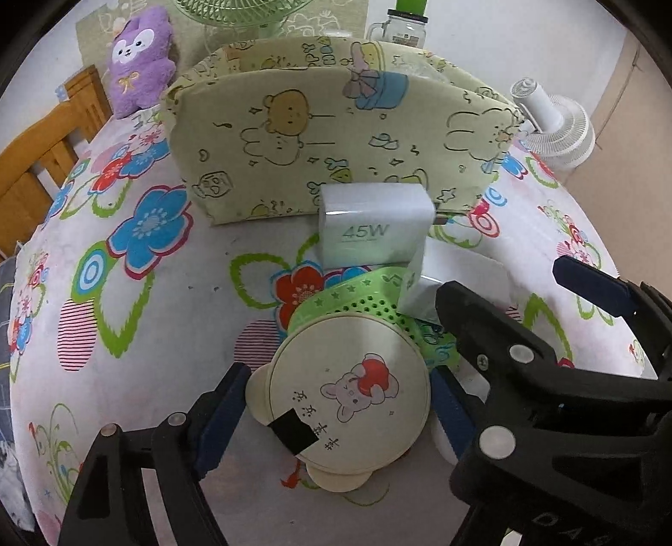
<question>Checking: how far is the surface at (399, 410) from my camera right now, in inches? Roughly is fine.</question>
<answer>Around 4 in.</answer>
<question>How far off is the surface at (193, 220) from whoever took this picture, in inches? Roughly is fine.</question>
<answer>Around 7 in.</answer>
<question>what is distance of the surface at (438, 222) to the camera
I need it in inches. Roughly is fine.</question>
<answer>Around 7 in.</answer>
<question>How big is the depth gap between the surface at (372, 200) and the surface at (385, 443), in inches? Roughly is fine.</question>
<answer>Around 1 in.</answer>
